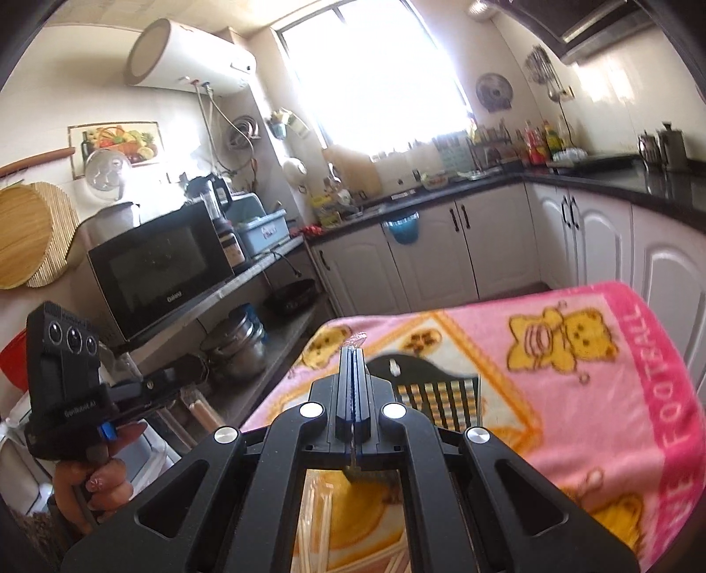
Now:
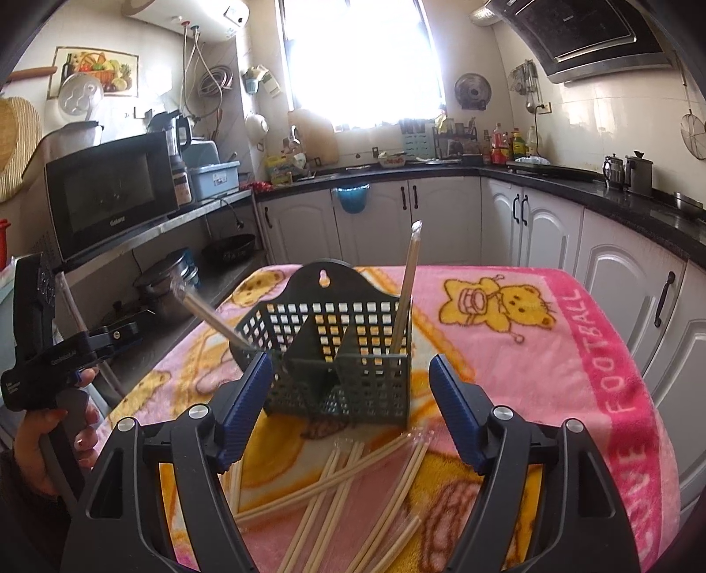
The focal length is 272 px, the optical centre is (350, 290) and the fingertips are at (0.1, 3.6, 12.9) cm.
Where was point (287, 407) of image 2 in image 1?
[368, 476]
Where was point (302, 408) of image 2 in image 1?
[382, 476]
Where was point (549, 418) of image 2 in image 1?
[609, 463]
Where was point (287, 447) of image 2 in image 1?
[370, 512]
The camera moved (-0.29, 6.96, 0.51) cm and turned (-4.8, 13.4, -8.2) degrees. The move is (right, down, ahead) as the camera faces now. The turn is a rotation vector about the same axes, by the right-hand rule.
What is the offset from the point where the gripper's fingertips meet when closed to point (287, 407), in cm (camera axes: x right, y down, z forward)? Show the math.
Same point in image 1: (368, 476)
Lens distortion: too large to triangulate
Estimated depth ~ 28.5 cm
Right of the camera ~ -7.3 cm
Down from the camera ~ 13.5 cm
From the fingertips = (right, down, depth) - fingertips = (-7.3, 13.5, 28.5) - (0.1, 3.6, 12.9) = (-7.4, 9.9, 15.6) cm
Between the fingers? no
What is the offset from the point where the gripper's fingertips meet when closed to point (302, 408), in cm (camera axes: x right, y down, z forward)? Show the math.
Same point in image 1: (382, 476)
Lens distortion: too large to triangulate
Estimated depth ~ 27.9 cm
Right of the camera ~ -5.3 cm
Down from the camera ~ 13.2 cm
From the fingertips = (right, down, depth) - fingertips = (-5.3, 13.2, 27.9) - (0.1, 3.6, 12.9) = (-5.4, 9.6, 15.0) cm
Between the fingers? no
